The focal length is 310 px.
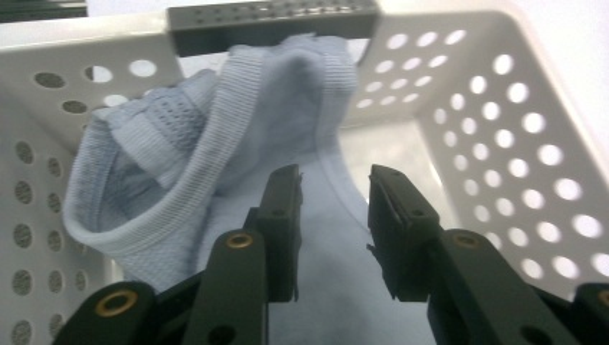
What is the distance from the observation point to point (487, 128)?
0.153 metres

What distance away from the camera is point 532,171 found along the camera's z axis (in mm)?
136

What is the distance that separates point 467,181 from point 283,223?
13.7 centimetres

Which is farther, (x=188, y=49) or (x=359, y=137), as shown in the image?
(x=359, y=137)

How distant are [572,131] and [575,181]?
0.065 feet

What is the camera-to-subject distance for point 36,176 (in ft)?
0.371

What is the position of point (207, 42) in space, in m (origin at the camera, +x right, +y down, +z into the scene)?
(-0.035, -0.047, 0.112)

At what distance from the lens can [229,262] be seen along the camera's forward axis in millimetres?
64

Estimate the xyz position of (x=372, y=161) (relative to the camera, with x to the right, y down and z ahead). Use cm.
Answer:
(4.1, -0.7, 19.0)

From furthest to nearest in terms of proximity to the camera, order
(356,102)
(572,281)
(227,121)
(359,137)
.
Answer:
1. (359,137)
2. (356,102)
3. (572,281)
4. (227,121)

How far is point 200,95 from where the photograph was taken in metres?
0.113

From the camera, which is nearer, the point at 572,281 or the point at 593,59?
the point at 572,281

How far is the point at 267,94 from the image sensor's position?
11.3 centimetres

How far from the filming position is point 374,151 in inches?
7.55

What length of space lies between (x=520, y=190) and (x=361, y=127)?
0.090 m

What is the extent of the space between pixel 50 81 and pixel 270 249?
0.318 ft

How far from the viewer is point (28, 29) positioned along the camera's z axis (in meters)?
0.094

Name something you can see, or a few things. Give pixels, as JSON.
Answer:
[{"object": "pale blue garment", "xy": [237, 166]}]
